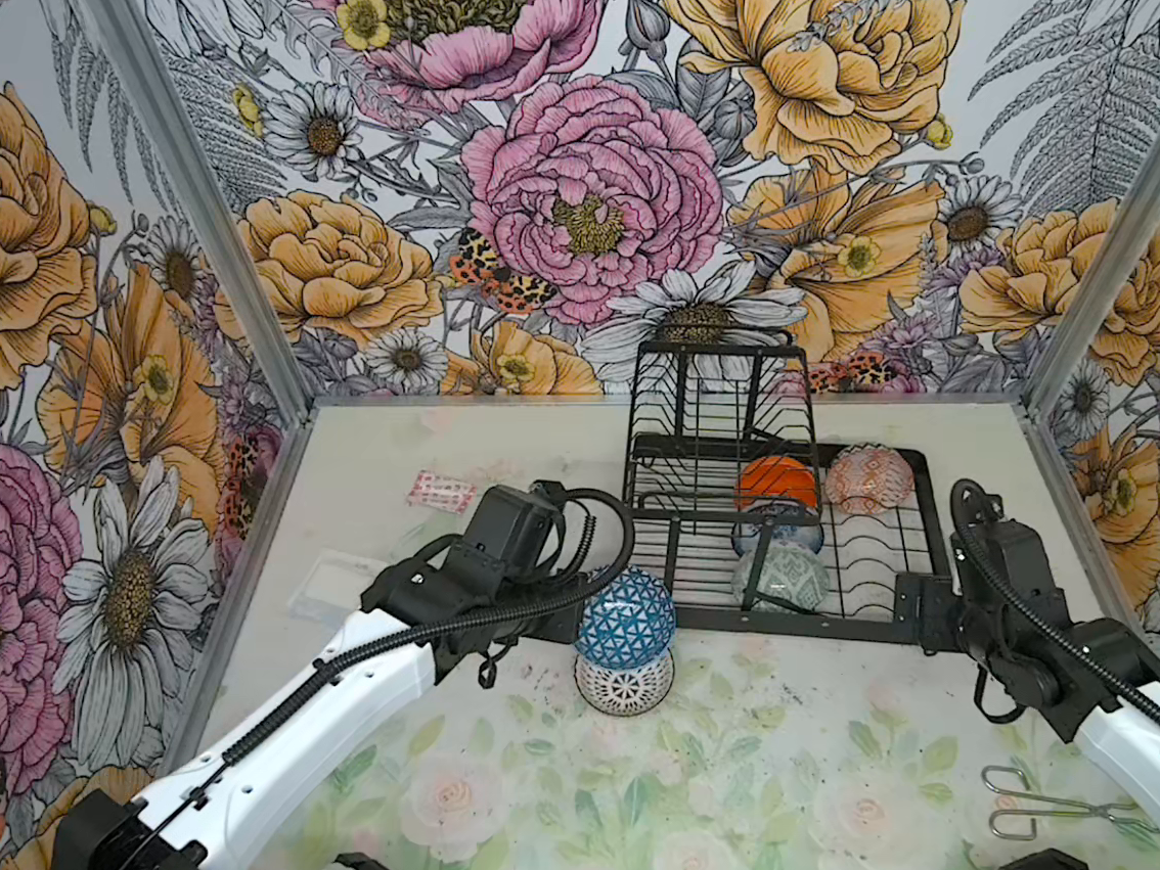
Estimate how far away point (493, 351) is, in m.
1.209
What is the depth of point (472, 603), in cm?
56.1
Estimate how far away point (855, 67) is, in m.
0.895
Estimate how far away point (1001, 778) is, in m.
0.863
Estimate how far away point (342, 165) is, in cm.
97.6
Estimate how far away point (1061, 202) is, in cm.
102.4
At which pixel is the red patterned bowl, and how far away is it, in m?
(866, 475), 1.098 m
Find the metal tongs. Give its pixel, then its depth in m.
(985, 770), 0.868 m
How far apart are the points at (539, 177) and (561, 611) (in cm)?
57.9
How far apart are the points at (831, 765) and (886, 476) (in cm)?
40.8
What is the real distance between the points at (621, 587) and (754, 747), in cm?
24.3
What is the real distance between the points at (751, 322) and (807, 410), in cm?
32.3
